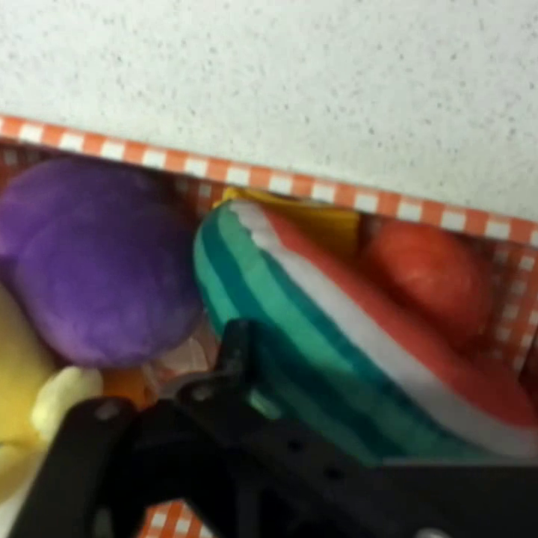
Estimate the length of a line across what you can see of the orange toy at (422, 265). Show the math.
Real size ≈ 4.9 cm
Opposite edges: (379, 230), (487, 319)
Size in the image = √((487 − 379)² + (319 − 230)²) = 140 px
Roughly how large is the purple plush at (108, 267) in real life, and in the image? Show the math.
Real size ≈ 7.8 cm
Opposite edges: (30, 168), (171, 348)
Size in the image = √((171 − 30)² + (348 − 168)²) = 229 px
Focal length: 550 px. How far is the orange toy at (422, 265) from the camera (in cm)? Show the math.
Depth = focal length × real size / size in the image = 550 × 4.9 / 140 = 19.2 cm
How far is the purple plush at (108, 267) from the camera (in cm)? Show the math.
Depth = focal length × real size / size in the image = 550 × 7.8 / 229 = 18.7 cm
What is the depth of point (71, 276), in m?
0.169
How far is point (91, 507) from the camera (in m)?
0.084
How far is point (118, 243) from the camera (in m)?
0.173
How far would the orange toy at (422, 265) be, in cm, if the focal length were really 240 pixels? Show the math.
Depth = focal length × real size / size in the image = 240 × 4.9 / 140 = 8.4 cm
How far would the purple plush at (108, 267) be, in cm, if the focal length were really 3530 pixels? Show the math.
Depth = focal length × real size / size in the image = 3530 × 7.8 / 229 = 120.2 cm
